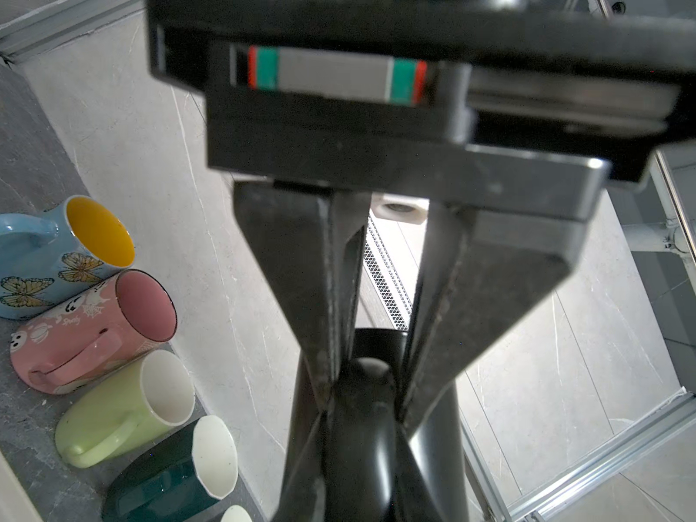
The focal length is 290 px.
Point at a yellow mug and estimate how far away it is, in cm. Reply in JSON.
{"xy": [142, 401], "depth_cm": 28.4}
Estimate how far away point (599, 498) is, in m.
0.68
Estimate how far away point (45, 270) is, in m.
0.28
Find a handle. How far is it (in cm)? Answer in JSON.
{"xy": [81, 459], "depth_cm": 26.4}
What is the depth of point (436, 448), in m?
0.10
